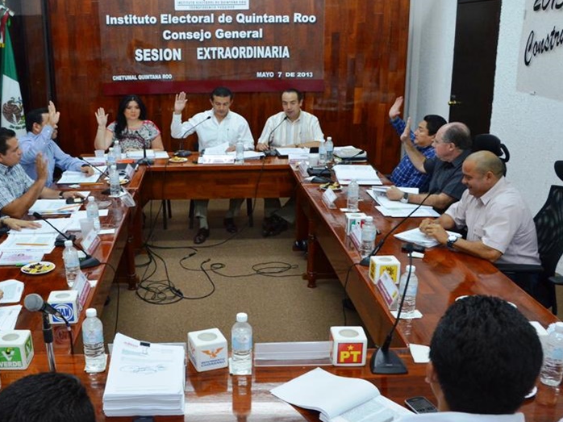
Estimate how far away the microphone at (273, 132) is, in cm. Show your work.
Edge pixels: (282, 116), (268, 152)
True span parallel to the image plane ≈ 29.7 cm
Span in pixels = √((282 − 268)² + (152 − 116)²) = 39 px
Focal length ≈ 600 px
Distance = focal length × true span ÷ span in pixels = 600 × 29.7 ÷ 39 = 456.9 cm
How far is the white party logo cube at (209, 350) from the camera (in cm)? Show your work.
Edge pixels: (207, 328), (207, 371)
True span parallel to the image plane ≈ 11.7 cm
Span in pixels = 371 − 328 = 43 px
Distance = focal length × true span ÷ span in pixels = 600 × 11.7 ÷ 43 = 163.3 cm
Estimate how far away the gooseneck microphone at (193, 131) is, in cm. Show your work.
Edge pixels: (207, 115), (200, 153)
True span parallel to the image plane ≈ 30.3 cm
Span in pixels = √((207 − 200)² + (153 − 115)²) = 39 px
Distance = focal length × true span ÷ span in pixels = 600 × 30.3 ÷ 39 = 466.2 cm
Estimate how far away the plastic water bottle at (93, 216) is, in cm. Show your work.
Edge pixels: (91, 195), (96, 230)
True span parallel to the image plane ≈ 17.0 cm
Span in pixels = √((96 − 91)² + (230 − 195)²) = 35 px
Distance = focal length × true span ÷ span in pixels = 600 × 17.0 ÷ 35 = 291.4 cm
